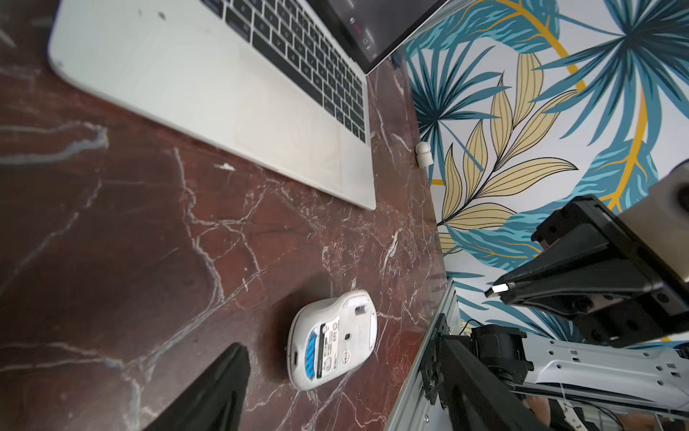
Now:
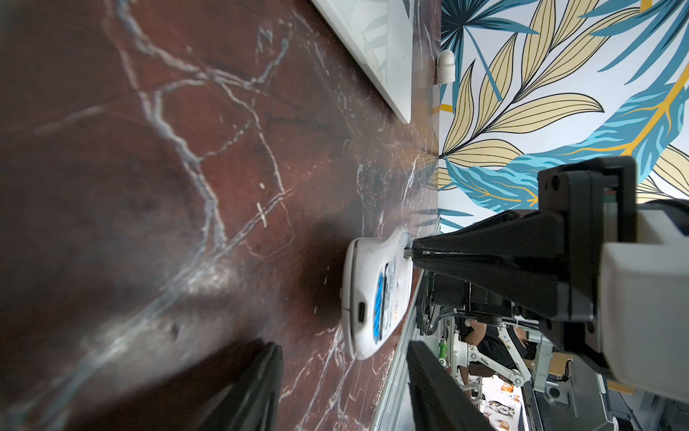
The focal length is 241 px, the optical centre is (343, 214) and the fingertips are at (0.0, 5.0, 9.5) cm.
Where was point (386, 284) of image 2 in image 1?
[324, 338]
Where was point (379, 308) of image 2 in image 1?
[312, 355]
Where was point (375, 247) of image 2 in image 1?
[314, 312]
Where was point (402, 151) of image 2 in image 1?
[376, 229]
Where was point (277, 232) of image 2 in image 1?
[255, 294]
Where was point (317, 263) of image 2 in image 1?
[285, 316]
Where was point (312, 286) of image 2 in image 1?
[279, 331]
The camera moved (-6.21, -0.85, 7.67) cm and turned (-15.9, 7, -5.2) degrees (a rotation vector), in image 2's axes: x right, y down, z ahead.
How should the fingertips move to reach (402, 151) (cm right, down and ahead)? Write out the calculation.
Match in image 1: (376, 229)
Lens distortion: small
With the camera's turn undone = (376, 229) rotated by (15.9, -7, 5.2) degrees = (348, 163)
Parallax in x = 348 - 402 = -54 px
Pixels from centre = 348 - 343 = 5 px
Depth = (focal length * move right - pixels from centre * move ahead) / parallax = (241 * (-6.21) - 5 * 7.67) / (-54) = (-1496.61 - 38.35) / (-54) = -1534.96 / (-54) = 28.4 cm
Right of the camera: about 6.9 cm
Down from the camera: about -6.9 cm
From the fingertips = (right, down, depth) - fingertips = (6.9, -6.9, 28.4) - (0.0, 5.0, 9.5) = (6.9, -11.9, 18.9) cm
Would closing now pinch that exact spot? no
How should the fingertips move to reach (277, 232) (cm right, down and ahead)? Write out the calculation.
Match in image 1: (255, 294)
Lens distortion: small
With the camera's turn undone = (255, 294) rotated by (15.9, -7, 5.2) degrees = (221, 217)
Parallax in x = 221 - 277 = -56 px
Pixels from centre = 221 - 343 = -122 px
Depth = (focal length * move right - pixels from centre * move ahead) / parallax = (241 * (-6.21) - (-122) * 7.67) / (-56) = (-1496.61 - (-935.74)) / (-56) = -560.87 / (-56) = 10.0 cm
Right of the camera = (x - centre x) * depth / focal length = (277 - 343) * 10.0 / 241 = -2.7 cm
Down from the camera = (y - centre y) * depth / focal length = (232 - 214) * 10.0 / 241 = 0.7 cm
From the fingertips = (right, down, depth) - fingertips = (-2.7, 0.7, 10.0) - (0.0, 5.0, 9.5) = (-2.7, -4.3, 0.5) cm
Would closing now pinch that exact spot? no
